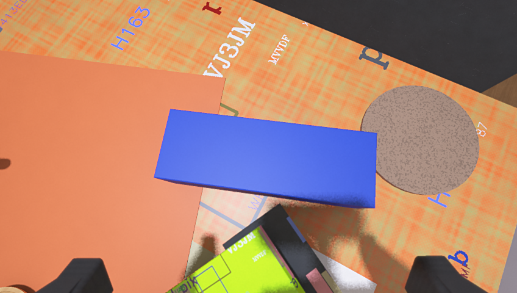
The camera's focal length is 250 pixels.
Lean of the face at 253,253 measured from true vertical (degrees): 70 degrees
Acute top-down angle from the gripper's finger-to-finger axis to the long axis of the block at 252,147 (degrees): 8 degrees
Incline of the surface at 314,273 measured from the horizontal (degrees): 0 degrees
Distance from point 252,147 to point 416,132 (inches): 6.1 inches
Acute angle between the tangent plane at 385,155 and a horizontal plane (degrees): 0 degrees
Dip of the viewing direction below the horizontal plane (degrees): 76 degrees
